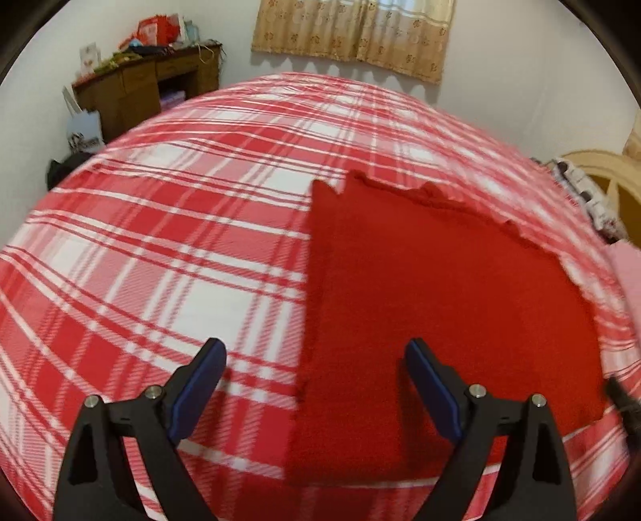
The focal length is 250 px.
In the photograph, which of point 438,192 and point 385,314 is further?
point 438,192

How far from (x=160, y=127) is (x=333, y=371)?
0.427 metres

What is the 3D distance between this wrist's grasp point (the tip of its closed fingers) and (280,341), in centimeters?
1.9

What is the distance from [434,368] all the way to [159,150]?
0.353 m

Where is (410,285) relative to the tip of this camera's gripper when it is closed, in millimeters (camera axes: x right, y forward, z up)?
(64, 22, 27)

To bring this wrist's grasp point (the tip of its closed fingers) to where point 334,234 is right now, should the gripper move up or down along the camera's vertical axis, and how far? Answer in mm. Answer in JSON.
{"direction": "up", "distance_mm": 63}

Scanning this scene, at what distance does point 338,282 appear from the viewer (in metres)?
0.148

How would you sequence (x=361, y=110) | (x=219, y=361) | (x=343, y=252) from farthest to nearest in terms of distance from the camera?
(x=361, y=110) > (x=343, y=252) > (x=219, y=361)

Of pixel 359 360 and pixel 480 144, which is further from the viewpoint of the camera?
pixel 480 144

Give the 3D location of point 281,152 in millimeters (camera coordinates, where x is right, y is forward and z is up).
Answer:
(-38, 270, 147)

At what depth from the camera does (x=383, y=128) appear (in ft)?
1.299

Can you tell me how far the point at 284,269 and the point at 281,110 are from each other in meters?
0.361

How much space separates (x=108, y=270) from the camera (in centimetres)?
13.8

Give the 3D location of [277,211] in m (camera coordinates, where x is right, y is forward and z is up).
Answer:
(-0.030, 0.205, 0.053)

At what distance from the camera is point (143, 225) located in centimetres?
17.0

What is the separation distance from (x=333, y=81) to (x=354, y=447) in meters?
1.069

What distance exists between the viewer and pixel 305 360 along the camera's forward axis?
0.124 m

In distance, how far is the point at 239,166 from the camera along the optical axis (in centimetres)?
24.1

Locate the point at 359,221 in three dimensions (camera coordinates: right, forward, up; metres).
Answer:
(0.036, 0.183, 0.040)

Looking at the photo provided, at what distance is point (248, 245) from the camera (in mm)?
175

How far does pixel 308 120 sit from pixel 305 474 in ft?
1.427

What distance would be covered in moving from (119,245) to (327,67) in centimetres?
199.8

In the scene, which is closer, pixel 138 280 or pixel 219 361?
pixel 219 361

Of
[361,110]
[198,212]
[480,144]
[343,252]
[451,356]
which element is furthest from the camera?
[480,144]

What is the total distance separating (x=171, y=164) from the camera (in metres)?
0.227

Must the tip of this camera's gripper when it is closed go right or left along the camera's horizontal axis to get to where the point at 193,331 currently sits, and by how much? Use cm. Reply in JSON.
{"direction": "left", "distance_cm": 6.9}

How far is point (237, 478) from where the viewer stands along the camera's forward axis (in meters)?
0.084
